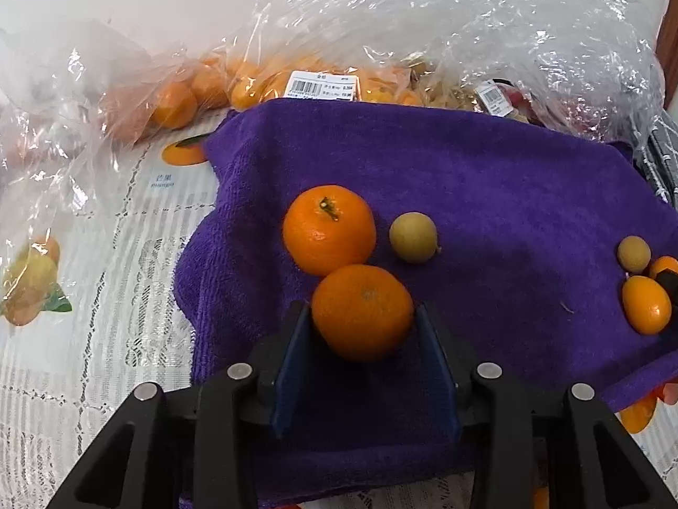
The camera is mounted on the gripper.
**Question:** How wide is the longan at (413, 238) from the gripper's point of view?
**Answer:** I'd put it at 2.3 cm.

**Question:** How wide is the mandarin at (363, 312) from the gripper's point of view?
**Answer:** I'd put it at 3.3 cm.

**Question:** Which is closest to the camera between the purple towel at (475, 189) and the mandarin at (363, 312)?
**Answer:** The closer one is the mandarin.

